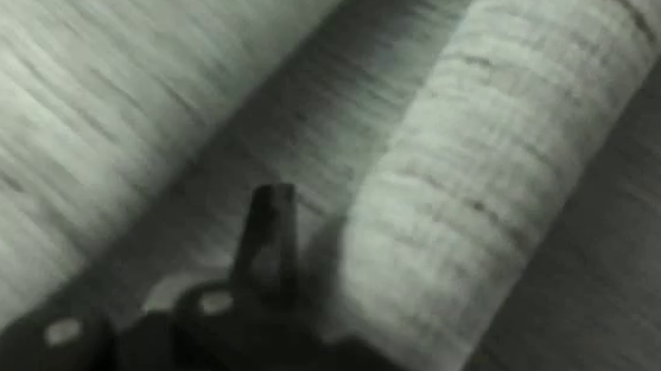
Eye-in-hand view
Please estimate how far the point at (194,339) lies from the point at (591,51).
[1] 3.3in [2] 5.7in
[1]
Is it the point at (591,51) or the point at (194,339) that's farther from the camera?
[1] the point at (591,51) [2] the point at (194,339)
[1]
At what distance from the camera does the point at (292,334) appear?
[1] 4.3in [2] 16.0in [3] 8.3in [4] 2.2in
[1]
